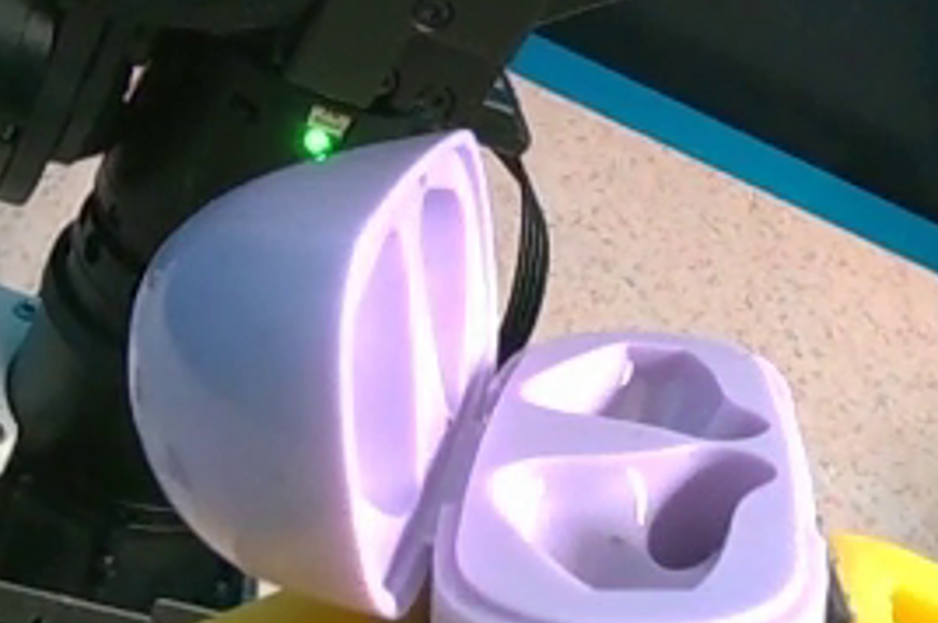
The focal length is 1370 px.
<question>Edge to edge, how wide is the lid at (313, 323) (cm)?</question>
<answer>2.2 cm</answer>
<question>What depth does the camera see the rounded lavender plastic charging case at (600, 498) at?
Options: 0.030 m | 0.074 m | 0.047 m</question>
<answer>0.074 m</answer>
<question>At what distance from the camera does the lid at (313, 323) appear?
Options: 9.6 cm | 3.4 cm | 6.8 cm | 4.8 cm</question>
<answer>6.8 cm</answer>
